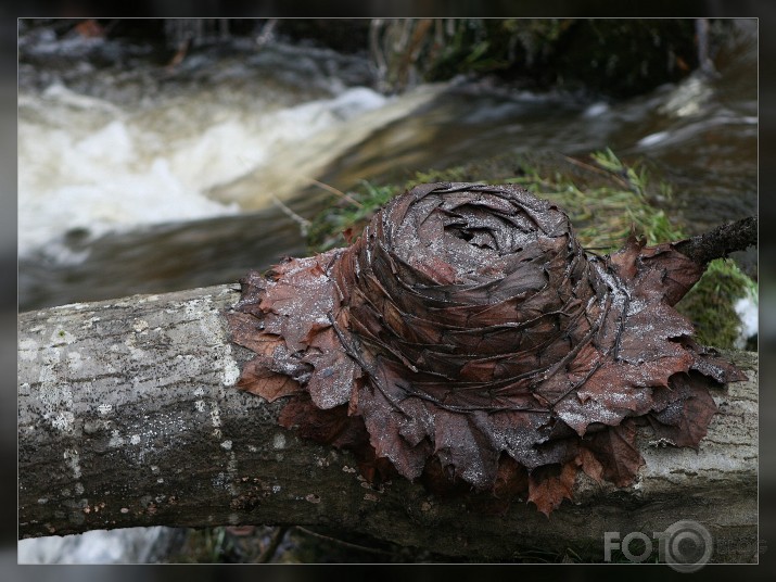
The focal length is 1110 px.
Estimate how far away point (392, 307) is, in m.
0.867
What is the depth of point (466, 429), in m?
0.869
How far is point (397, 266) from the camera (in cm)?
86.4
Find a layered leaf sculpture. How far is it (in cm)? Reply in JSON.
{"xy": [481, 344], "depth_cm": 86.1}
